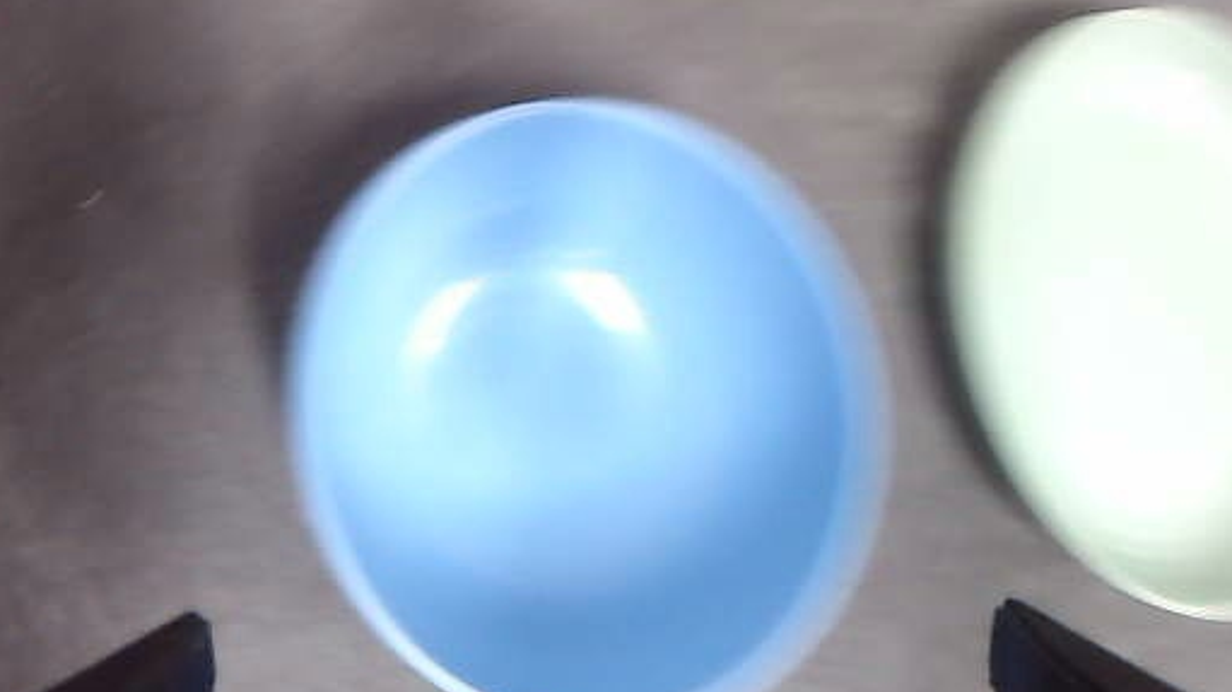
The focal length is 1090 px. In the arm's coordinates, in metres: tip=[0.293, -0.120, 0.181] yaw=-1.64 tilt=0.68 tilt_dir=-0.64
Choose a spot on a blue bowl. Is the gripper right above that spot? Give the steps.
Blue bowl: pixel (591, 403)
Spot straight below the gripper: (351, 618)
Offset right in the picture: about 0.058 m
Offset up in the picture: about 0.054 m
Picture right, in the arm's axes = (cos(yaw), sin(yaw)) = (cos(-1.64), sin(-1.64)) = (-0.069, -0.998)
Picture up, in the arm's axes = (-sin(yaw), cos(yaw)) = (0.998, -0.069)
Move = offset right * picture right + offset up * picture up = 0.058 * (-0.069, -0.998) + 0.054 * (0.998, -0.069) = (0.050, -0.062) m
New position = tip + move = (0.293, -0.120) + (0.050, -0.062) = (0.343, -0.182) m
Length of the move = sqrt(0.050^2 + (-0.062)^2) = 0.080 m
Lined up (within 0.02 m)? 0.080 >= 0.02, so no
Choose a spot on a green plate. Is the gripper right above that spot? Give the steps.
Green plate: pixel (1153, 215)
Spot straight below the gripper: (351, 618)
Offset right in the picture: about 0.273 m
Offset up in the picture: about 0.135 m
Picture right, in the arm's axes = (cos(yaw), sin(yaw)) = (cos(-1.64), sin(-1.64)) = (-0.069, -0.998)
Picture up, in the arm's axes = (-sin(yaw), cos(yaw)) = (0.998, -0.069)
Move = offset right * picture right + offset up * picture up = 0.273 * (-0.069, -0.998) + 0.135 * (0.998, -0.069) = (0.116, -0.282) m
New position = tip + move = (0.293, -0.120) + (0.116, -0.282) = (0.409, -0.402) m
Length of the move = sqrt(0.116^2 + (-0.282)^2) = 0.305 m
Lined up (within 0.02 m)? 0.305 >= 0.02, so no
